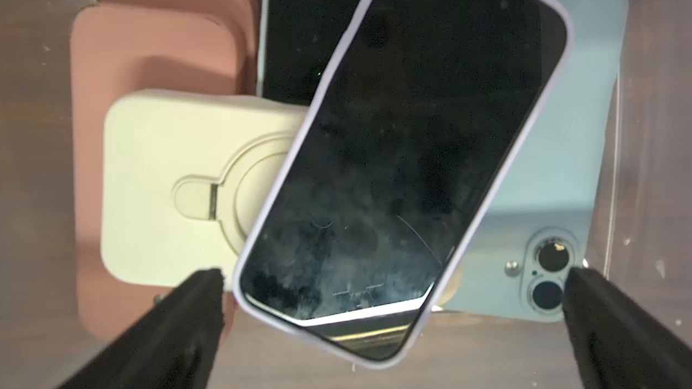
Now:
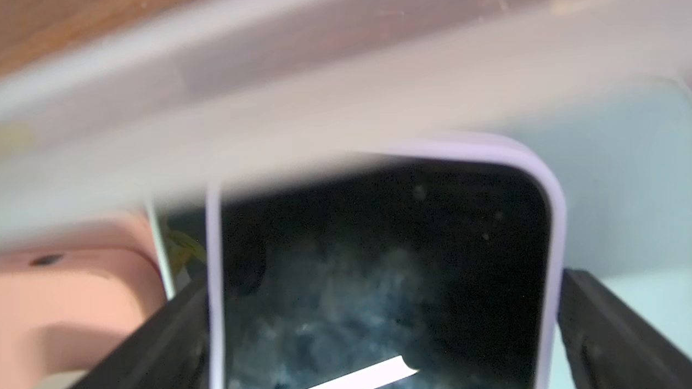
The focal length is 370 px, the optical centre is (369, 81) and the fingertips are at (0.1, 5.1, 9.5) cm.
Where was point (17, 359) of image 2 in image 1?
[112, 80]
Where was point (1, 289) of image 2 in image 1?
[118, 20]
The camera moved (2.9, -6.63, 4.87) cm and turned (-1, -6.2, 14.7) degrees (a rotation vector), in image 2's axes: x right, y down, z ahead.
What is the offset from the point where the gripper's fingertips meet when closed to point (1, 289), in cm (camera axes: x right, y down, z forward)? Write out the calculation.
In image 1: (118, 20)
Lens distortion: small, but non-square pixels can throw off triangulation
Estimated depth ≈ 12.4 cm
Right of the camera ≈ -12.4 cm
Down from the camera ≈ 6.5 cm
Offset = (right, down, depth) - fingertips = (-12.4, 6.5, 12.4) - (0.1, 5.1, 9.5) = (-12.5, 1.4, 2.9) cm
Would closing now pinch that exact spot? no
